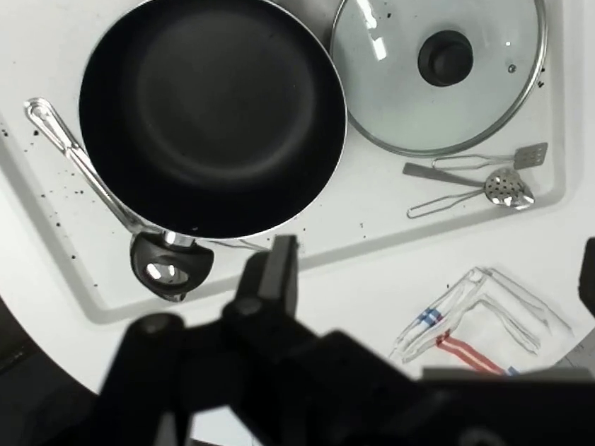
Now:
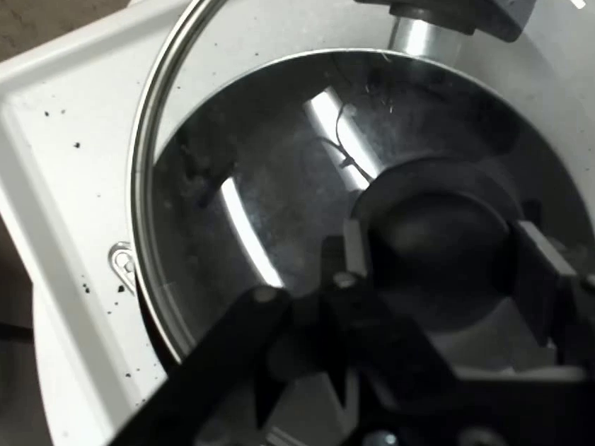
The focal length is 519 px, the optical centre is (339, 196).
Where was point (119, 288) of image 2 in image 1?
[35, 132]
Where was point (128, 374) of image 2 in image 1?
[43, 197]
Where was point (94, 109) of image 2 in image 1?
out of view
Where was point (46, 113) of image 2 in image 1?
out of view
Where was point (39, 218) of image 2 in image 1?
out of view
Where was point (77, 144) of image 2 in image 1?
out of view
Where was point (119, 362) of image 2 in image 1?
[36, 188]
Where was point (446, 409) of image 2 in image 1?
on the gripper
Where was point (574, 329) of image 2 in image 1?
on the gripper
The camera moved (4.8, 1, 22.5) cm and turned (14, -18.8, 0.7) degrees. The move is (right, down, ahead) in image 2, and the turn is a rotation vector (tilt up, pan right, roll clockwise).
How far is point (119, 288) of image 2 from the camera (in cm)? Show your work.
In image 1: (35, 132)
Lens distortion: small
Without the rotation = (35, 132) rotated by (-14, 18.8, -0.7) degrees = (233, 263)
Disparity in x = 233 - 119 = 114 px
Pixels from centre = 233 - 339 = -106 px
Depth = (focal length × move right - pixels from centre × move ahead) / disparity = (519 × 4.8 - (-106) × 22.5) / 114 = (2491.2 - (-2385)) / 114 = 4876.2 / 114 = 42.8 cm
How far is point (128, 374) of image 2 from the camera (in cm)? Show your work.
In image 1: (43, 197)
Lens distortion: small
Without the rotation = (43, 197) rotated by (-14, 18.8, -0.7) degrees = (235, 322)
Disparity in x = 235 - 128 = 107 px
Pixels from centre = 235 - 339 = -104 px
Depth = (focal length × move right - pixels from centre × move ahead) / disparity = (519 × 4.8 - (-104) × 22.5) / 107 = (2491.2 - (-2340)) / 107 = 4831.2 / 107 = 45.2 cm
